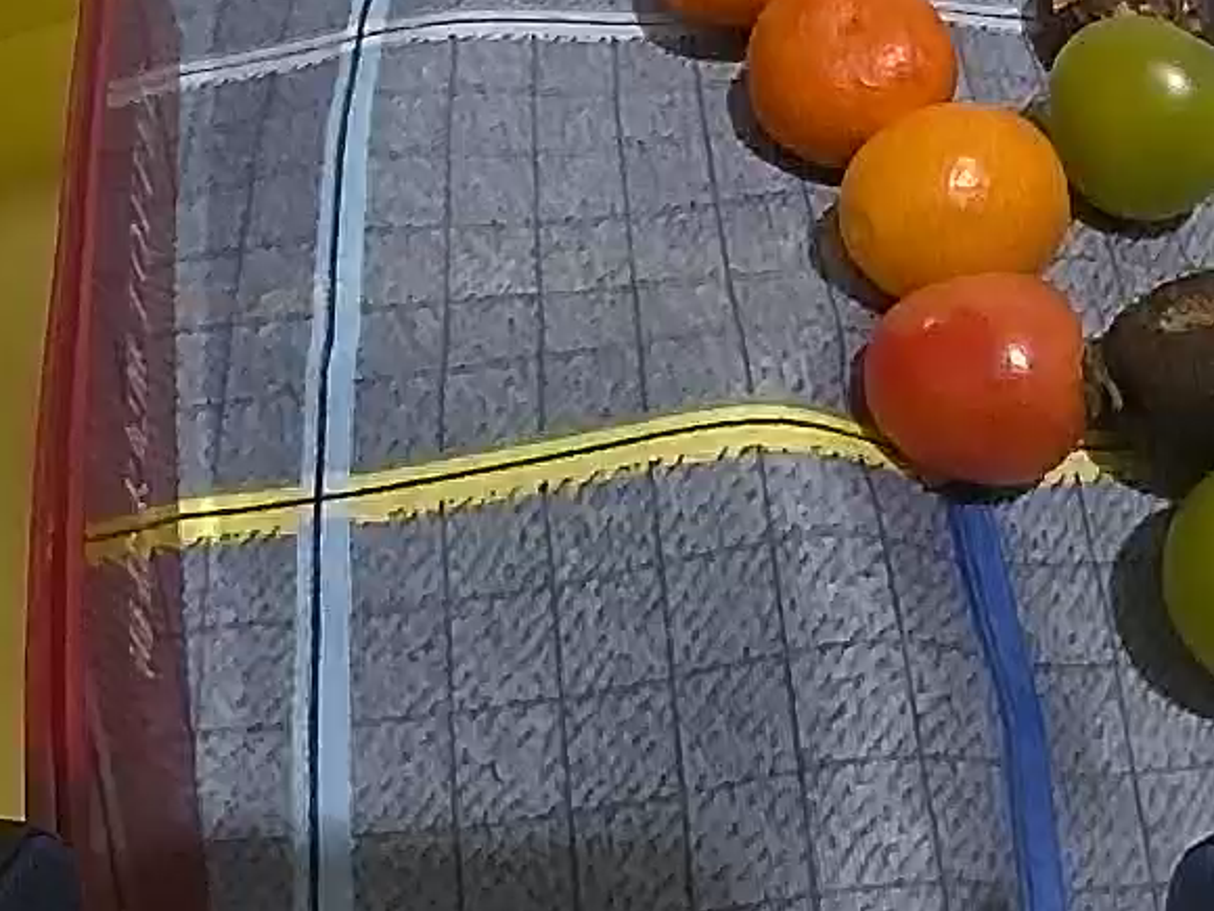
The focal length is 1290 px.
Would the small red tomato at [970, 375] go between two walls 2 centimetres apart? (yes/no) no
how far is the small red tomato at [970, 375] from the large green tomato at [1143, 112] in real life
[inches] 2.6
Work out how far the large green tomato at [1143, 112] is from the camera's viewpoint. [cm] 20.0
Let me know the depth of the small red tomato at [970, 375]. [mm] 177
